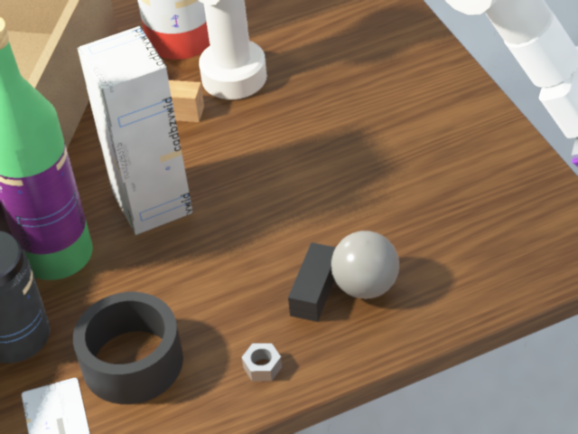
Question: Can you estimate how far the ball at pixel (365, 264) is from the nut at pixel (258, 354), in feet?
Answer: 0.4 ft

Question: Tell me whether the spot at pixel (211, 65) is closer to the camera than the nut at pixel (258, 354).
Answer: No

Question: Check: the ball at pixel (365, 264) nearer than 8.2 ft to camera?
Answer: Yes

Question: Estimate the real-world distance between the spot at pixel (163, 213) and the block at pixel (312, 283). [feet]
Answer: 0.6 ft

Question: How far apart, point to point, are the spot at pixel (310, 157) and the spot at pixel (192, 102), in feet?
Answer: 0.5 ft

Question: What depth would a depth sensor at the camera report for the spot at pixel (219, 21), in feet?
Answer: 4.7 ft

